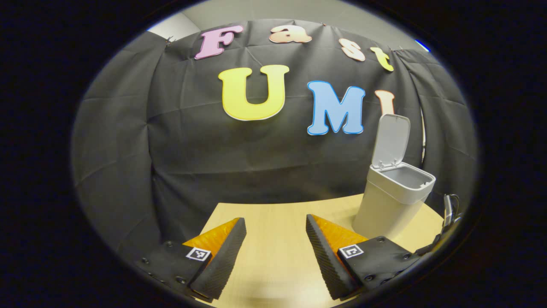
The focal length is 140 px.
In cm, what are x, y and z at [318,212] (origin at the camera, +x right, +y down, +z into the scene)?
(20.3, 28.5, 55.7)

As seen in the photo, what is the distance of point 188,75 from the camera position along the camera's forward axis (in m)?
0.51

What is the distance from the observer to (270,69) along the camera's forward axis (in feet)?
1.84

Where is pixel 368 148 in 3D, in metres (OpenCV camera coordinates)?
(0.599, -0.071, 0.712)

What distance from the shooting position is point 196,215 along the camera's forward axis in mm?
729

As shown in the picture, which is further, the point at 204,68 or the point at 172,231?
the point at 172,231

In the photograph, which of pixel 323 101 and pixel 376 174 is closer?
pixel 376 174

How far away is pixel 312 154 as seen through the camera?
0.69 metres

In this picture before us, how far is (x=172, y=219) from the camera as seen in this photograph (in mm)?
711

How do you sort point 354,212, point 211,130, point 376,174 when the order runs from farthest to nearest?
point 211,130 > point 354,212 > point 376,174

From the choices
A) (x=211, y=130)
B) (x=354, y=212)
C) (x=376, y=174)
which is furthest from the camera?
(x=211, y=130)

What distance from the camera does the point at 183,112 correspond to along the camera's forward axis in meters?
0.57

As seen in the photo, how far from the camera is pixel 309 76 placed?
579 mm

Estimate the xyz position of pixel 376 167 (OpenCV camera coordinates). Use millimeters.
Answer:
(335, 33, 354)

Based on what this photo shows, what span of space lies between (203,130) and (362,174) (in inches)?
38.97

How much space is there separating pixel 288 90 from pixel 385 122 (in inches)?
18.63

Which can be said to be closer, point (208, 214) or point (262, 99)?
point (262, 99)

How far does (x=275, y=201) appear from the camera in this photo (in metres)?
0.75

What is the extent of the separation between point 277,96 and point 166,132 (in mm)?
649

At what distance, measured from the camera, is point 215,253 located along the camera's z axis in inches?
2.53

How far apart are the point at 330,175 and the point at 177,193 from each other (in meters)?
0.94

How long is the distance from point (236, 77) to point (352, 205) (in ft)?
3.08

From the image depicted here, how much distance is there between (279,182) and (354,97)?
27.86 inches
